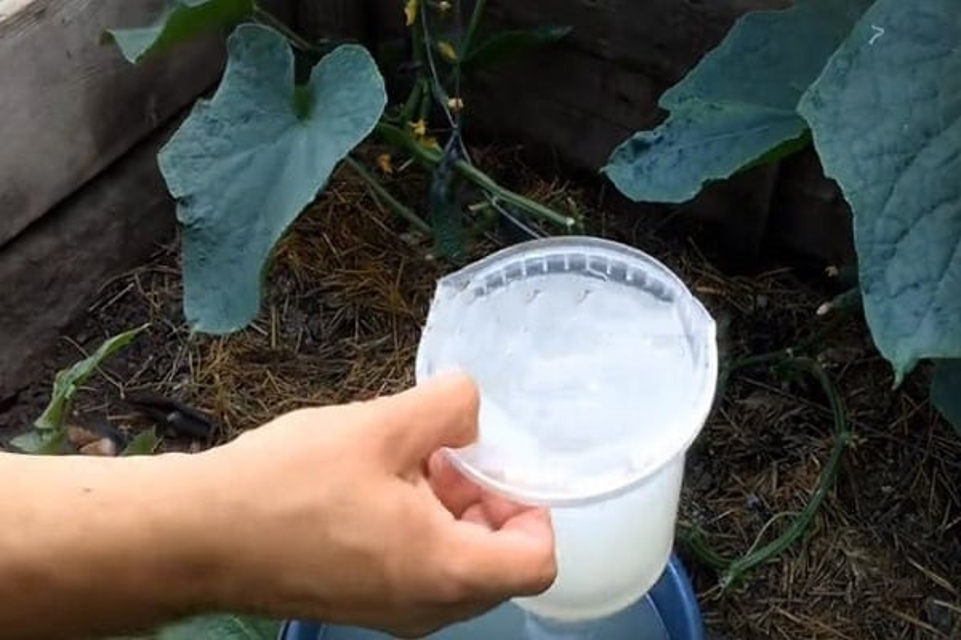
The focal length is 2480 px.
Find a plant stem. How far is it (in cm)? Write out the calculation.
Location: (471, 175)
Edge pixels: (375, 128), (574, 228)
Span in pixels = sqrt((574 - 375)**2 + (228 - 128)**2) = 223 px
Real span ~ 11.8 cm
Depth = focal length * real span / span in pixels = 2480 * 11.8 / 223 = 131.2 cm
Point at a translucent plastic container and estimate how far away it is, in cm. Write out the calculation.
Location: (580, 404)
Edge pixels: (545, 240), (625, 605)
Span in pixels = sqrt((625 - 545)**2 + (605 - 240)**2) = 374 px
Real span ~ 14.8 cm
Depth = focal length * real span / span in pixels = 2480 * 14.8 / 374 = 98.1 cm
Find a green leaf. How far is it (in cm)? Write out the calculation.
Location: (258, 165)
Edge pixels: (188, 319), (338, 47)
Span in pixels = sqrt((338 - 188)**2 + (319 - 47)**2) = 311 px
Real span ~ 15.1 cm
Depth = focal length * real span / span in pixels = 2480 * 15.1 / 311 = 120.4 cm
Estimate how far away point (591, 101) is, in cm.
138.7
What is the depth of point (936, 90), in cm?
105.8
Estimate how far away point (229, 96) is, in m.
1.216
